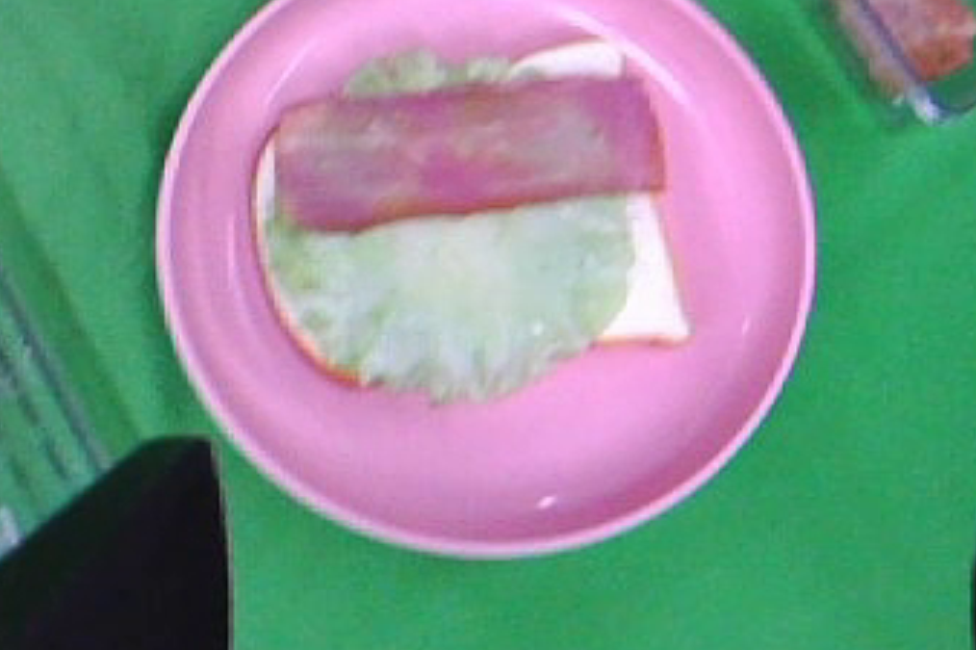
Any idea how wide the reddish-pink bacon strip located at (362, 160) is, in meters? 0.041 m
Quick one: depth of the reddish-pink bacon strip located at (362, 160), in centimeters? 45.1 cm
